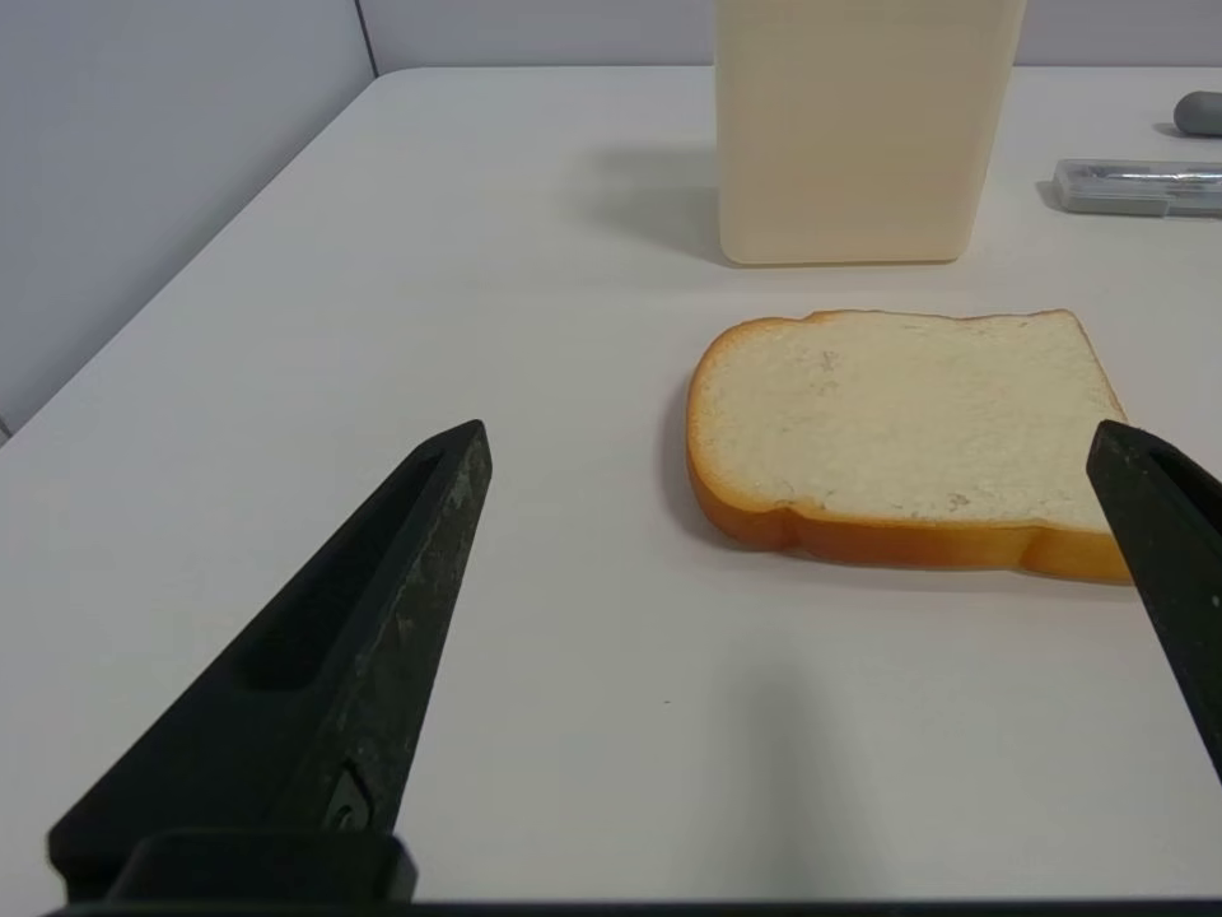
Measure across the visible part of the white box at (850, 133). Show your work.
Actual span ≈ 10.8 cm
Opposite edges: (717, 133), (996, 133)
Span in pixels = 996 - 717 = 279 px
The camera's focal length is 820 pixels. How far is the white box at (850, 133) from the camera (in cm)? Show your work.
Distance from the camera = focal length × actual span / span in pixels = 820 × 10.8 / 279 = 31.7 cm
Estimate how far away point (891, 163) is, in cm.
32.4
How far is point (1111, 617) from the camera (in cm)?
21.6
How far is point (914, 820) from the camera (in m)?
0.18
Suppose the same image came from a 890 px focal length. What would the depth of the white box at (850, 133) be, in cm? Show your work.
Distance from the camera = focal length × actual span / span in pixels = 890 × 10.8 / 279 = 34.5 cm
